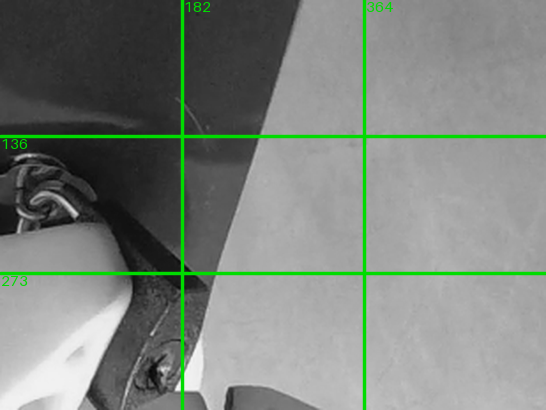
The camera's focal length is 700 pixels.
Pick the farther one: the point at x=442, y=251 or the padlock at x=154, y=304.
the point at x=442, y=251

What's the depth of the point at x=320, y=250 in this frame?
roughly 22.5cm

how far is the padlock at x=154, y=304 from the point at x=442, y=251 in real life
roughly 9.3cm

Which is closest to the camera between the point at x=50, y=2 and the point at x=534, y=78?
the point at x=50, y=2

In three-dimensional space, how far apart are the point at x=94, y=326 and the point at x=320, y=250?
roughly 12.1cm

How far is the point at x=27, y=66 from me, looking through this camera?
roughly 10.6cm

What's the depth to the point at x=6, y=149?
roughly 12.3cm

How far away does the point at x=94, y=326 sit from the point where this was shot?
roughly 11.3cm

